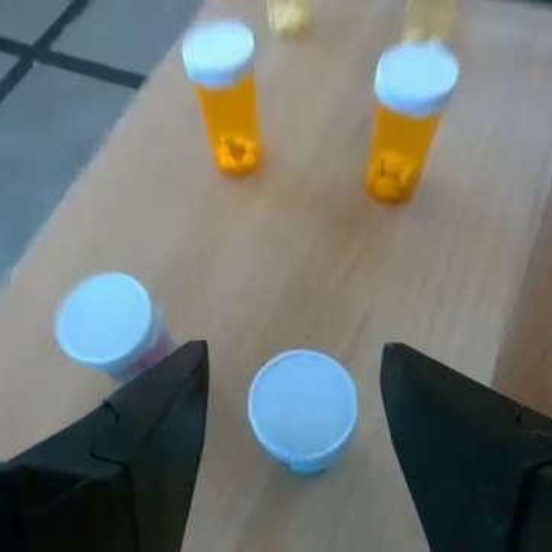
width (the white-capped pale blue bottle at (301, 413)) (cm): 2.6
